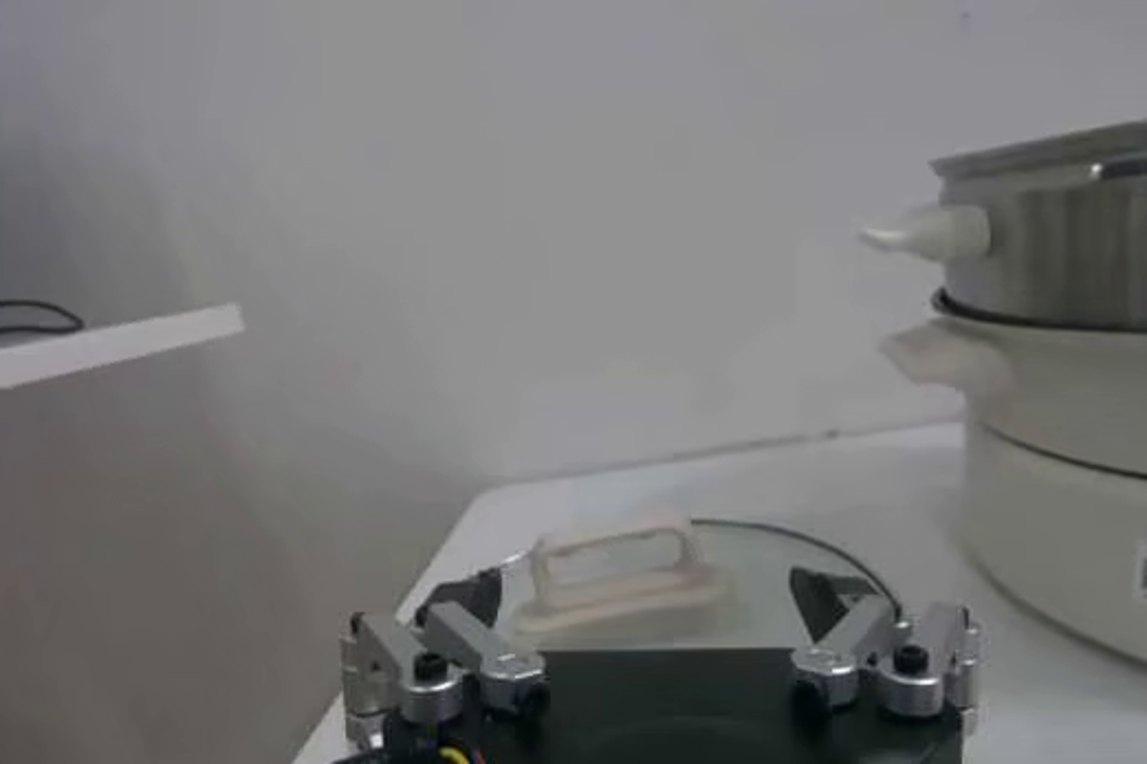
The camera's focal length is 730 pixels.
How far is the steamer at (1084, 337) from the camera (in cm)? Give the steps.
Physical span ≈ 21.1 cm
Edges: (1084, 131), (1084, 637)
Span in pixels = 637 - 131 = 506 px
Depth = focal length × physical span / span in pixels = 730 × 21.1 / 506 = 30.4 cm
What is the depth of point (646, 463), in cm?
67.0
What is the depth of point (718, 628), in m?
0.389
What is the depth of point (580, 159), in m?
0.604
